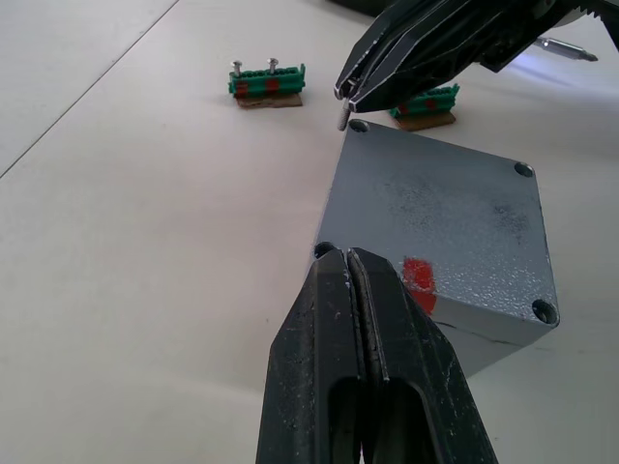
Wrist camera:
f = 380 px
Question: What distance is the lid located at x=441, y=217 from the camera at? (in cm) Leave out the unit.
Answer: 12.5

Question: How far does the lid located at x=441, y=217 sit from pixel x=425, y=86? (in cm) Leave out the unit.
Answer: 5.2

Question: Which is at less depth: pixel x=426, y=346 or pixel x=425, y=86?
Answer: pixel x=426, y=346

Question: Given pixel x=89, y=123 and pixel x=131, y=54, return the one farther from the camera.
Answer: pixel x=131, y=54

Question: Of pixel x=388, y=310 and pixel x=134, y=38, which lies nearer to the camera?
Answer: pixel x=388, y=310

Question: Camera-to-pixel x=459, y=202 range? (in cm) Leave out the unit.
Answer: 13.1

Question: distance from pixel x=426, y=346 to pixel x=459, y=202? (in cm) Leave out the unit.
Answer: 8.1

